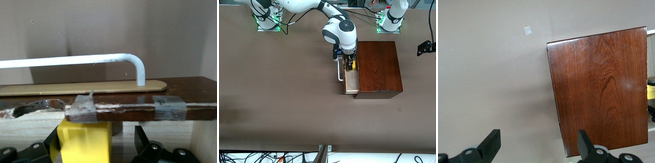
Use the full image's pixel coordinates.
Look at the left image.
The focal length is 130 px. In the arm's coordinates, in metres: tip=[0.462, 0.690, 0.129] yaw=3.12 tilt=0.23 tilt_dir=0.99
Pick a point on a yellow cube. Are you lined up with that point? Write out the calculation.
Yellow cube: at (85, 142)
Where the gripper would land: (100, 130)
Error right in the picture ≈ -0.008 m
Error up in the picture ≈ 0.012 m (measured in the arm's xy plane; from this camera angle, the point appears below the landing spot)
Picture right, in the arm's axes = (cos(yaw), sin(yaw)) = (cos(3.12), sin(3.12)) = (-1.000, 0.022)
Picture up, in the arm's axes = (-sin(yaw), cos(yaw)) = (-0.022, -1.000)
Move = error right · picture right + error up · picture up = -0.008 · (-1.000, 0.022) + 0.012 · (-0.022, -1.000) = (0.008, -0.012) m
Goal = tip + move = (0.462, 0.690) + (0.008, -0.012) = (0.470, 0.678) m
Distance to move = √(0.008² + (-0.012)²) = 0.014 m
Lined up (within 0.02 m)? 0.014 < 0.02, so yes
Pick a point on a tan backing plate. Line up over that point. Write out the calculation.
Tan backing plate: at (85, 87)
Where the gripper would land: (100, 130)
Error right in the picture ≈ -0.009 m
Error up in the picture ≈ 0.063 m
Picture right, in the arm's axes = (cos(yaw), sin(yaw)) = (cos(3.12), sin(3.12)) = (-1.000, 0.022)
Picture up, in the arm's axes = (-sin(yaw), cos(yaw)) = (-0.022, -1.000)
Move = error right · picture right + error up · picture up = -0.009 · (-1.000, 0.022) + 0.063 · (-0.022, -1.000) = (0.008, -0.063) m
Goal = tip + move = (0.462, 0.690) + (0.008, -0.063) = (0.470, 0.627) m
Distance to move = √(0.008² + (-0.063)²) = 0.064 m
Lined up already (within 0.02 m)? 0.064 ≥ 0.02, so no
